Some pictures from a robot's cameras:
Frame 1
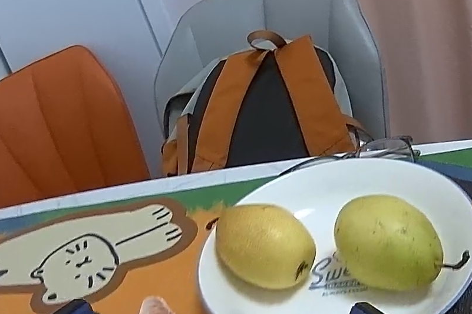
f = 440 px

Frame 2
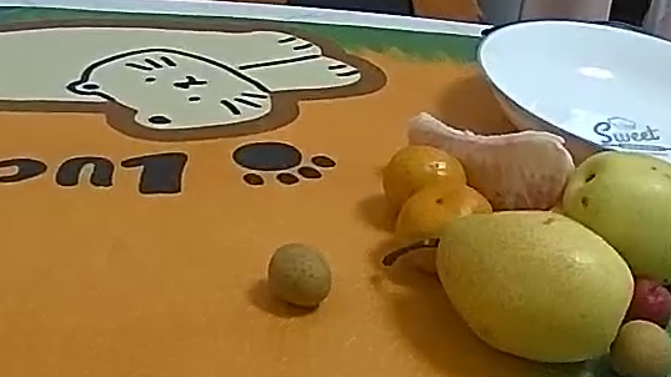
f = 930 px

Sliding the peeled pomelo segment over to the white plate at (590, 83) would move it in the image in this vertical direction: up.
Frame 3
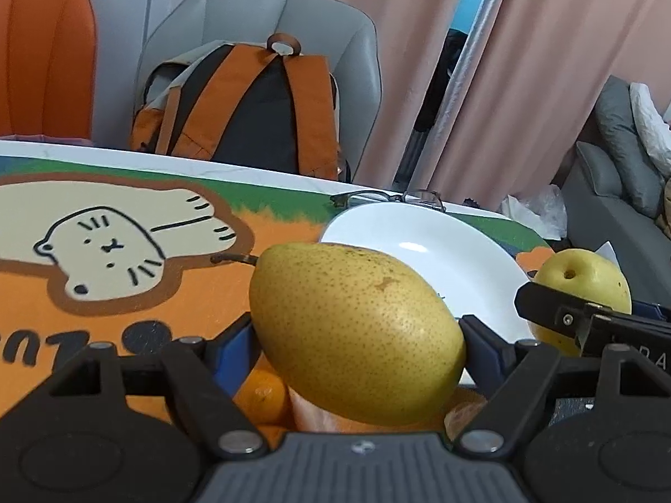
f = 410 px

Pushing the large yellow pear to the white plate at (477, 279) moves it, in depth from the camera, farther
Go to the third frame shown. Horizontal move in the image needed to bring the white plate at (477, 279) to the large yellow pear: left.
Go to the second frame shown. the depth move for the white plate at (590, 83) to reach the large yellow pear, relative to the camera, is closer
